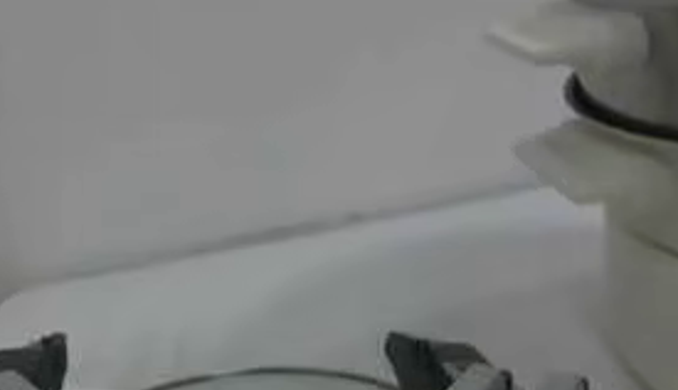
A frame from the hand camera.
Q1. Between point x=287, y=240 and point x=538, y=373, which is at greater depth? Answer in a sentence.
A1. Between point x=287, y=240 and point x=538, y=373, the object deeper in the scene is point x=287, y=240.

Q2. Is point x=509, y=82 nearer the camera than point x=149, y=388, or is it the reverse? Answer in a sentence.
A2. From the camera's viewpoint, the closer of point x=509, y=82 and point x=149, y=388 is point x=149, y=388.

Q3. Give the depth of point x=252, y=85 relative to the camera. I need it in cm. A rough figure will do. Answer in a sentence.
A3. Looking through the camera, point x=252, y=85 is about 70 cm away.

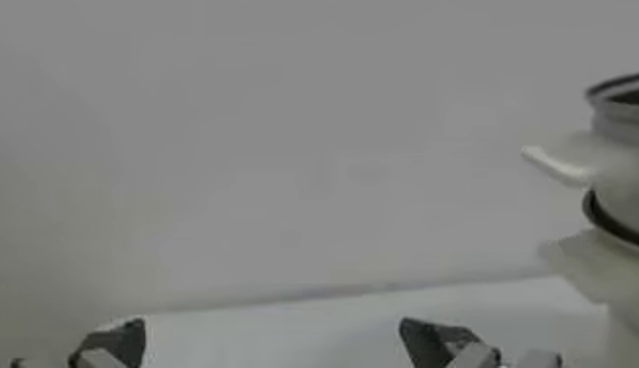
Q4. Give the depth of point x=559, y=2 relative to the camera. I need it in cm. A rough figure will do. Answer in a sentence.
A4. Looking through the camera, point x=559, y=2 is about 67 cm away.

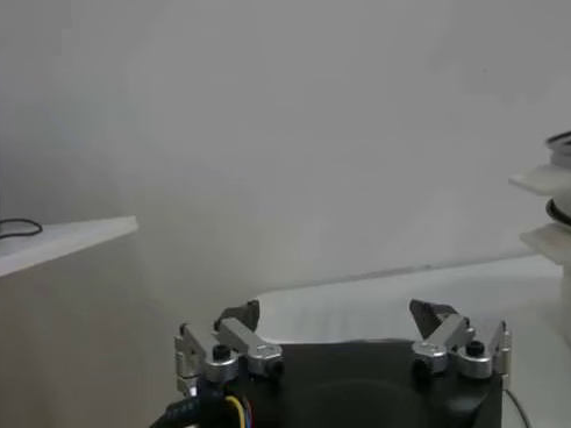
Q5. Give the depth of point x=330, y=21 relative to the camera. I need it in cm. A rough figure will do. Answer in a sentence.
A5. Looking through the camera, point x=330, y=21 is about 64 cm away.

